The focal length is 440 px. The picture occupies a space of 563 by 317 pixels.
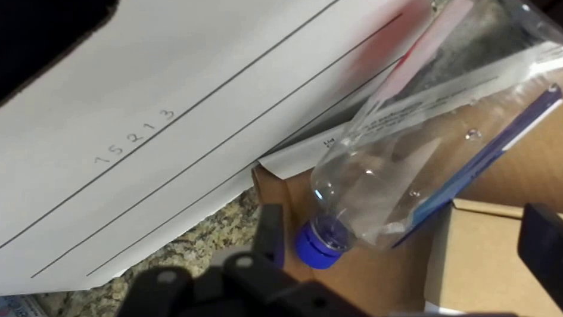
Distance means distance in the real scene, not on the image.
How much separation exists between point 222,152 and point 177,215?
71mm

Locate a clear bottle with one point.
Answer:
(410, 161)

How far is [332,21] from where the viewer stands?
7.93 inches

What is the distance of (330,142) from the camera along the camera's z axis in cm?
27.5

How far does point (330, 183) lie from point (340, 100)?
2.34 inches

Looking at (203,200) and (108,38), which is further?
(203,200)

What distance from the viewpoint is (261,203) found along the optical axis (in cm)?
27.3

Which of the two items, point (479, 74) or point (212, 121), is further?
point (212, 121)

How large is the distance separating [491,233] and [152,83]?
6.55 inches

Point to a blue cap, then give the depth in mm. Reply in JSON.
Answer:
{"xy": [318, 249], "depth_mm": 262}

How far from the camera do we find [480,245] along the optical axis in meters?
0.200

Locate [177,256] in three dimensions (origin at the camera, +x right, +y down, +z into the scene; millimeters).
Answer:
(-77, 74, 333)

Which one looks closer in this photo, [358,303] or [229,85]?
[229,85]

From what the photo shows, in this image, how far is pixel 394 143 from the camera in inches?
8.28

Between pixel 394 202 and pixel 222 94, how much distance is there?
9.9 centimetres

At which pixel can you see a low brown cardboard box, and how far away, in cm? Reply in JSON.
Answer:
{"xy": [373, 279], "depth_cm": 26.6}

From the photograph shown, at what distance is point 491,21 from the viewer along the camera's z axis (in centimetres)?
18.2

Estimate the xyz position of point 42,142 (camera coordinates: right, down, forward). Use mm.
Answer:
(-94, -6, 184)

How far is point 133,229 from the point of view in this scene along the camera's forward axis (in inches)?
11.32

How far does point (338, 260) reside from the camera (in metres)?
0.277
